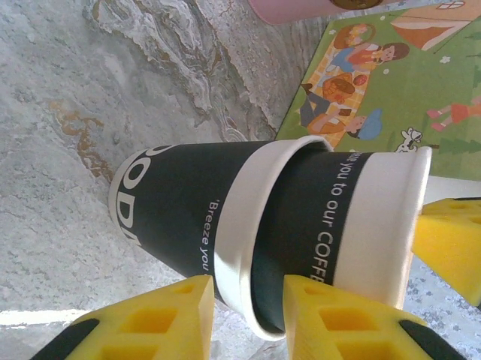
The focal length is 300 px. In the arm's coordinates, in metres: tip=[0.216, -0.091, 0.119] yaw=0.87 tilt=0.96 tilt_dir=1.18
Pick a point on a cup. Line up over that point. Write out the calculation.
Cup: at (198, 204)
Where the gripper would land: (239, 287)
Offset right in the image ≈ 0.008 m (measured in the arm's xy plane; from this camera angle, the point appears left of the landing spot)
Offset up in the image ≈ 0.022 m
Image right, in the arm's axes = (cos(yaw), sin(yaw)) = (cos(0.87), sin(0.87)) = (0.645, 0.764)
Image up, in the arm's axes = (-sin(yaw), cos(yaw)) = (-0.764, 0.645)
Move = offset right × image right + offset up × image up = 0.008 × (0.645, 0.764) + 0.022 × (-0.764, 0.645) = (-0.012, 0.020) m
New position = tip + move = (0.216, -0.091) + (-0.012, 0.020) = (0.204, -0.071) m
Length of the move = √((-0.012)² + 0.020²) = 0.023 m
Lined up before moving (within 0.02 m)? 0.023 ≥ 0.02, so no
